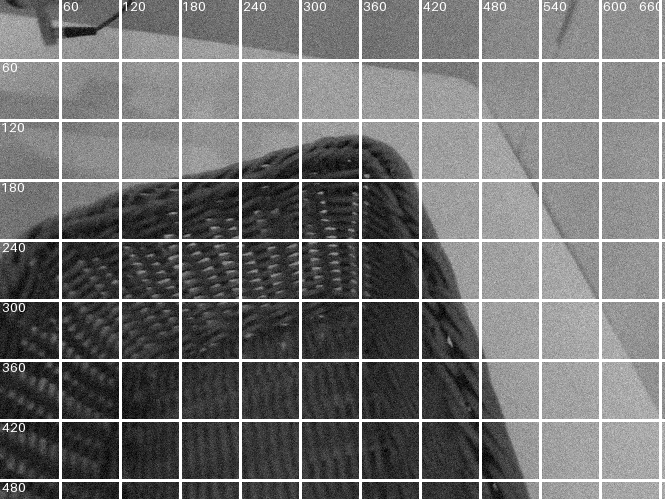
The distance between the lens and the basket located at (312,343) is 41.9cm.
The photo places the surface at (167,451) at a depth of 35.8cm.
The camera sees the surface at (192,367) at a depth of 40.4cm.
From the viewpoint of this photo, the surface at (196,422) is 37.3cm away.
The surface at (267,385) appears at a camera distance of 39.5cm.
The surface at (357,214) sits 38.7cm from the camera.
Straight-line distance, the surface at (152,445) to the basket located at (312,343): 11.6cm.
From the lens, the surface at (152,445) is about 36.2cm away.
